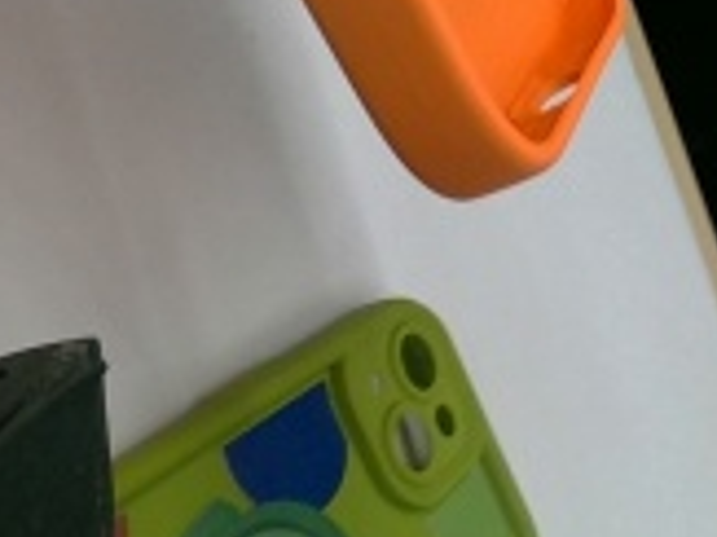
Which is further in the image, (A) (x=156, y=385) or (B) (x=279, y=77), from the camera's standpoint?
(B) (x=279, y=77)

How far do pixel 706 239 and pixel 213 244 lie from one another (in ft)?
0.97

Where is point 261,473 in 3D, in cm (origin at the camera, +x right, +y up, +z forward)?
(-1.6, -3.4, 16.1)

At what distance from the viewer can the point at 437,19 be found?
0.316ft

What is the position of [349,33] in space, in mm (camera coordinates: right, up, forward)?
(-1, 24, 99)

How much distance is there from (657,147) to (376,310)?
0.24 m

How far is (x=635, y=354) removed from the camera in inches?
12.60

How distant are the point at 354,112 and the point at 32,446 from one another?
0.17 m

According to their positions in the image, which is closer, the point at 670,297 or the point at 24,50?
the point at 24,50

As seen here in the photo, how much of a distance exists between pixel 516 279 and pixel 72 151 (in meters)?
0.14

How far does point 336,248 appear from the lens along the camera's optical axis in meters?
0.21

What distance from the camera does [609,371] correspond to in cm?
30.0

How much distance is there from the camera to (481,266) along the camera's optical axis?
0.26 m

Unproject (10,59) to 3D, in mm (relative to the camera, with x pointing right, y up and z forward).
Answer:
(-56, 34, 162)

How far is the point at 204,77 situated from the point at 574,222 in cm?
15.7

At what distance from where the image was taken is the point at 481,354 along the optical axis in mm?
244

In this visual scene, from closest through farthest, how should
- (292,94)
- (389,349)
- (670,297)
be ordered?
(389,349)
(292,94)
(670,297)

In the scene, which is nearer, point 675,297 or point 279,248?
point 279,248

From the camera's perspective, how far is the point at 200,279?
17.8cm

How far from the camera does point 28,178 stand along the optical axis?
157 millimetres

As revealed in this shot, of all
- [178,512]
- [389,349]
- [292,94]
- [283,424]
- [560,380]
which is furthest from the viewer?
[560,380]

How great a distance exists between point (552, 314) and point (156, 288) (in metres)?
0.15

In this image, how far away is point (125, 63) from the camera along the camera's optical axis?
18.1 centimetres
